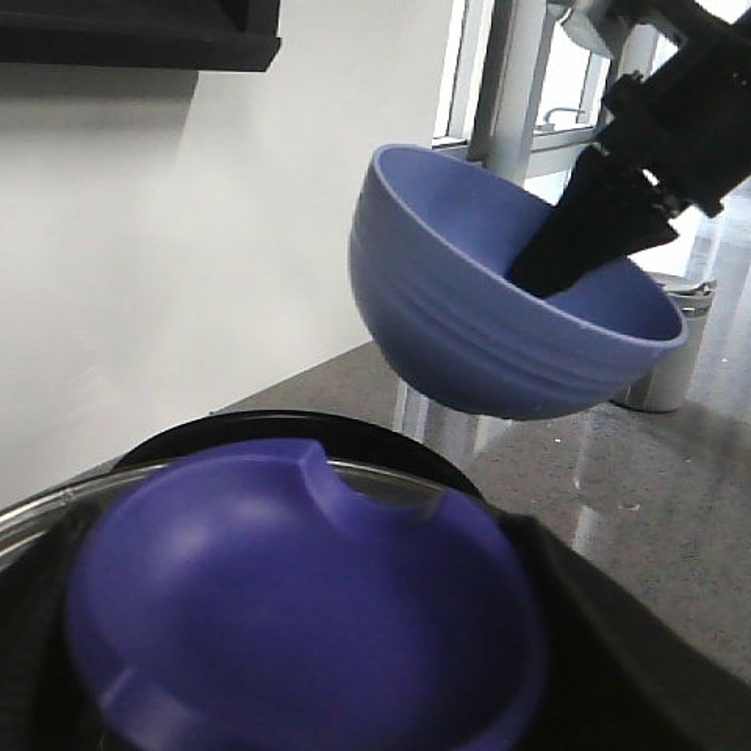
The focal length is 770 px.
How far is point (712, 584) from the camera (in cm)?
53.3
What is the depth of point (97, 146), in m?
0.51
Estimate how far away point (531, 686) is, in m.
0.08
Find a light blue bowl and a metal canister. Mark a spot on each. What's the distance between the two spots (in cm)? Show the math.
Light blue bowl: at (424, 230), depth ≈ 26.7 cm
Metal canister: at (661, 390), depth ≈ 76.3 cm
Gap in the image plane ≈ 31.9 cm
Depth gap = 76.3 - 26.7 = 49.6 cm
Straight-line distance = sqrt(gap in the image plane^2 + depth gap^2) = sqrt(31.9^2 + 49.6^2) = 59.0 cm
